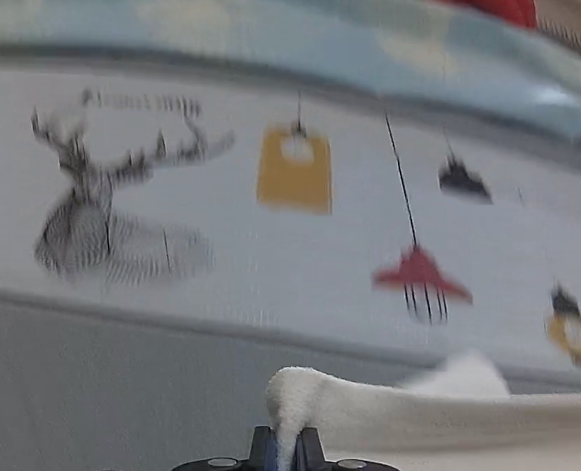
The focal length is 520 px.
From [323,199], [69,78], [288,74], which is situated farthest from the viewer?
[288,74]

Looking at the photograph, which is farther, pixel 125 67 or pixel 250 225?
pixel 125 67

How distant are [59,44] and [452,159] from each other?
0.463 meters

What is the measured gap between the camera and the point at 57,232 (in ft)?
1.113

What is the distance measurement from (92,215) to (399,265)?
0.748 feet

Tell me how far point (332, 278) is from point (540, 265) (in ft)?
0.663

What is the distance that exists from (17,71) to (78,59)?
7.2 cm

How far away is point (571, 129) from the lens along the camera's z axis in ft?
2.088

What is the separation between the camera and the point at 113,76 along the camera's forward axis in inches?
20.44

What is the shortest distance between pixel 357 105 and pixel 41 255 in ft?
1.232

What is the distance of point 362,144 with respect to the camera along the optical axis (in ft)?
1.637

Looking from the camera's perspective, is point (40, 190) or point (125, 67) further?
point (125, 67)

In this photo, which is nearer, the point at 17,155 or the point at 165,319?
the point at 165,319

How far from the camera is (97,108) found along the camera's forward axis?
0.466 metres

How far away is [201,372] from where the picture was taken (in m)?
0.281

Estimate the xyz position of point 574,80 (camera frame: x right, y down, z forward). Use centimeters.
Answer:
(46.5, -27.5, 74.6)

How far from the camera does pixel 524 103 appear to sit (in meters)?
0.640

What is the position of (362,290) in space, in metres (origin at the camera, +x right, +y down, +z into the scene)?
(0.050, 0.037, 0.353)

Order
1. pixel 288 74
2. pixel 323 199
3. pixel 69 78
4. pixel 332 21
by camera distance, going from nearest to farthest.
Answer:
pixel 323 199
pixel 69 78
pixel 288 74
pixel 332 21

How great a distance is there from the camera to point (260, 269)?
34.9 cm

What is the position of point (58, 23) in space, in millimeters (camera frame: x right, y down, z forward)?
(-285, -275, 567)

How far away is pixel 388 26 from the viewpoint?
0.700 m

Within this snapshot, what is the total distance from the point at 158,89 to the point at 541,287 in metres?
0.410
